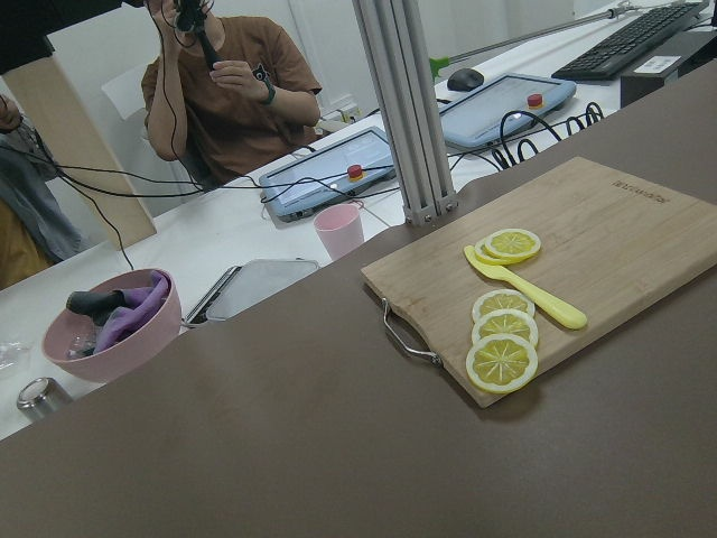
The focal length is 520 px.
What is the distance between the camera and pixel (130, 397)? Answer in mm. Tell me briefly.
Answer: Close to 575 mm.
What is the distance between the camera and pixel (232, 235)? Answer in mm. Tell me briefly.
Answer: Close to 1037 mm.
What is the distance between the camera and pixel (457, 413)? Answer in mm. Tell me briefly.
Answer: Close to 441 mm.
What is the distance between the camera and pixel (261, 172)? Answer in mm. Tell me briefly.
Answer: Close to 1250 mm.
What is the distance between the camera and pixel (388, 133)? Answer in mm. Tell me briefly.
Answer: Close to 617 mm.
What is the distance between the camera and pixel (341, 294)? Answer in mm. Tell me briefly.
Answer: Close to 615 mm.
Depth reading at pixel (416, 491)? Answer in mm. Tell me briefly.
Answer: 396 mm from the camera.
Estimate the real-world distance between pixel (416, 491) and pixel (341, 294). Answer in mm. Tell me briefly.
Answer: 268 mm or so.
